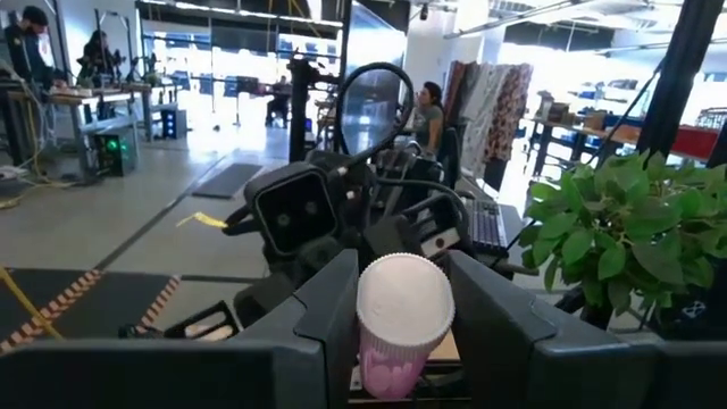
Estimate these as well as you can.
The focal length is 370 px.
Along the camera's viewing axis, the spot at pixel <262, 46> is 5.3 metres out.
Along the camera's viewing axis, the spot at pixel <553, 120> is 4.7 metres out.
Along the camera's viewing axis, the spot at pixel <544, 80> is 5.2 metres out.
